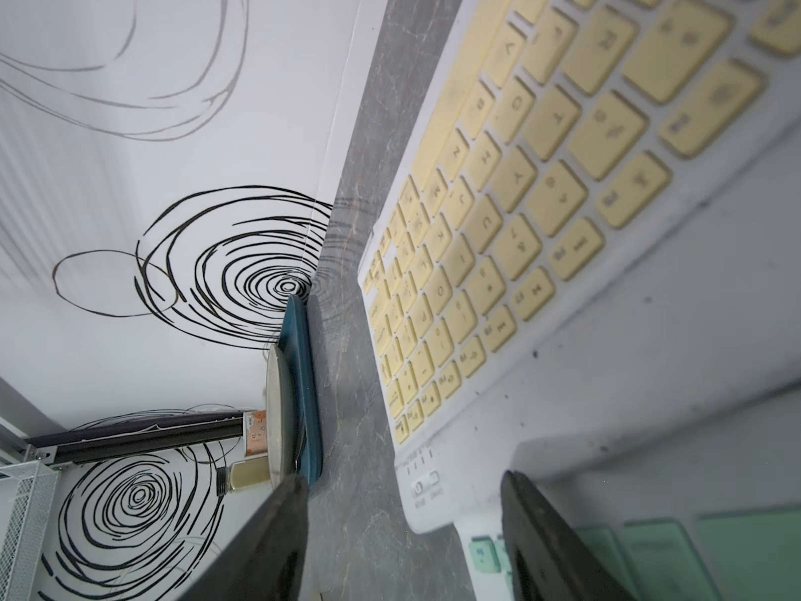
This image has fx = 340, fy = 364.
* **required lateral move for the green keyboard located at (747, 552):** right
